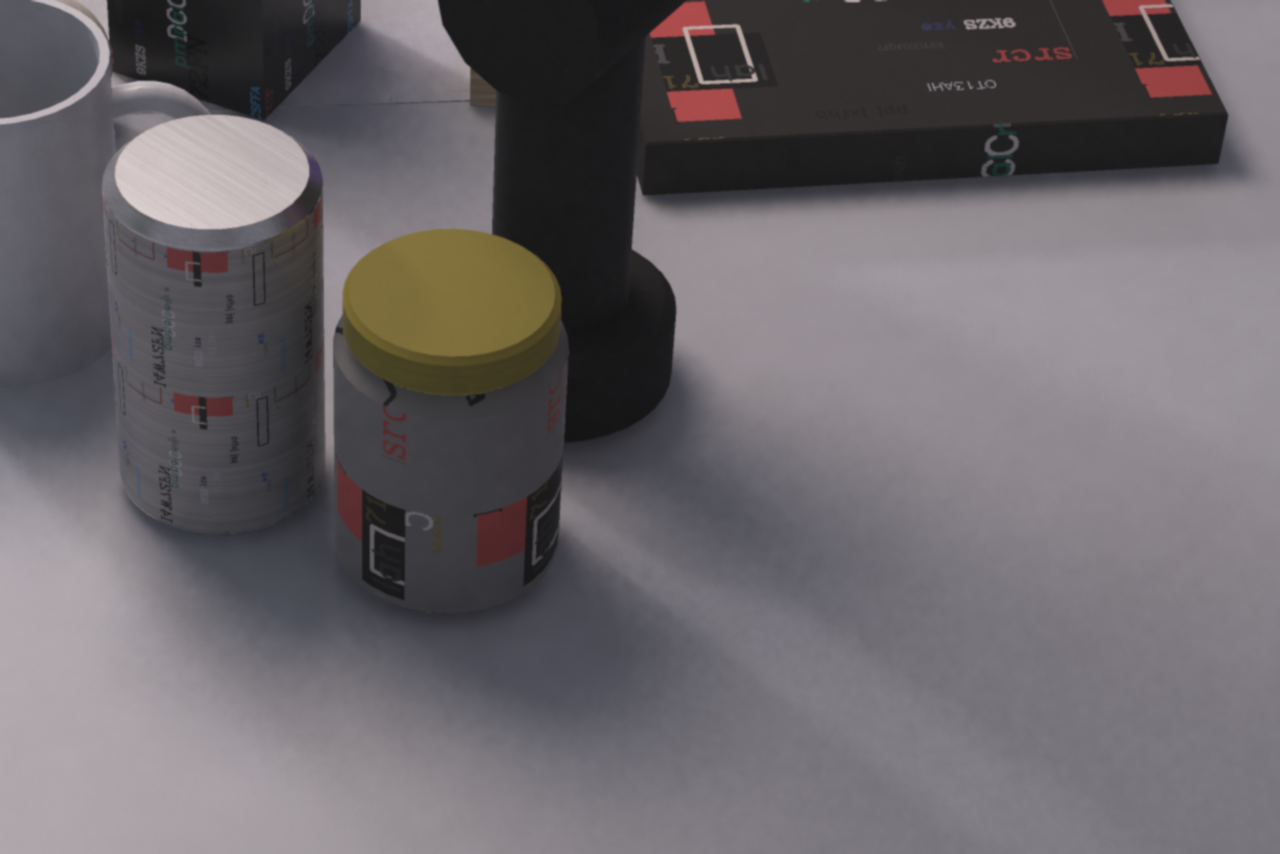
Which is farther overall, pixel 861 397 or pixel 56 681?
pixel 861 397

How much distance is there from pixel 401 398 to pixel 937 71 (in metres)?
0.337

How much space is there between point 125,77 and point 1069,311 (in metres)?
0.363

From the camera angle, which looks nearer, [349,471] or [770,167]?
[349,471]

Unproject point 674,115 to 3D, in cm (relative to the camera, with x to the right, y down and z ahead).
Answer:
(1.2, -11.3, 120.4)

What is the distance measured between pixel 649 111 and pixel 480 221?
0.074 m

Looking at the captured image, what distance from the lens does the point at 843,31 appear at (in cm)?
125.2

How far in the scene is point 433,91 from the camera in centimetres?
124.9

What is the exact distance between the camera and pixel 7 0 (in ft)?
3.585

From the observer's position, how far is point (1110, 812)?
987mm

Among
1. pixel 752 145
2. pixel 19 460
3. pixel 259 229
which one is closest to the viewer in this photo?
pixel 259 229

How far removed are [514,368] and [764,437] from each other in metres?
0.155

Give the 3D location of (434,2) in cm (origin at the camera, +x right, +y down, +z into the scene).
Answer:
(-8.0, -16.5, 129.4)

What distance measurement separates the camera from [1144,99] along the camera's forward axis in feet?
4.029

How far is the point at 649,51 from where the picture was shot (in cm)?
123.4

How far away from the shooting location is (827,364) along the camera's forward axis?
3.739ft

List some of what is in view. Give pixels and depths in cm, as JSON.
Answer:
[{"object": "jar", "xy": [449, 420], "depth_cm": 97.7}]

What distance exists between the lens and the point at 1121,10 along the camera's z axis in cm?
127.3
